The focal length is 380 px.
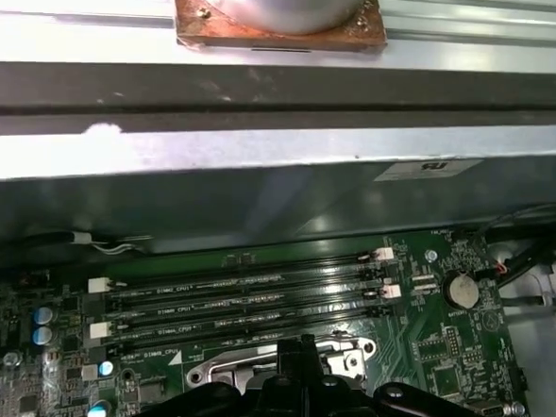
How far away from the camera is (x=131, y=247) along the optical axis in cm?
18.0

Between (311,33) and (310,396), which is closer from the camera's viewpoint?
(310,396)

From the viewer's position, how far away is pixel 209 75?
62 millimetres

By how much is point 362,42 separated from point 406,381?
0.231 meters

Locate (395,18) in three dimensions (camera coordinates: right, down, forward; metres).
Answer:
(0.095, -0.154, 0.302)

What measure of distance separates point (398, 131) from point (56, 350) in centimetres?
18.5

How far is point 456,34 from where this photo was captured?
1.024 feet

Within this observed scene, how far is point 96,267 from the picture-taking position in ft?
0.618

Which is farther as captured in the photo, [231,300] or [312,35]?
[312,35]

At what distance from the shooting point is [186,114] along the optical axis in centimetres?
6.1

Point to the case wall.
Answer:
[258, 181]

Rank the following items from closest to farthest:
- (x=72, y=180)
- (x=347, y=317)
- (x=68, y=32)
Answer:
(x=72, y=180) → (x=347, y=317) → (x=68, y=32)

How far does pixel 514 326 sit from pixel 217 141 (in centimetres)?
27.0

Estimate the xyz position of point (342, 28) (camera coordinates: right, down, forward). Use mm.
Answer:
(48, -134, 278)

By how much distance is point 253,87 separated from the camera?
6.3cm

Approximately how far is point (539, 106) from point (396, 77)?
3.3cm

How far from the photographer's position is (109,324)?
0.558 feet

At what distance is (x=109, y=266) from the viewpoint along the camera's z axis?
18.9 cm
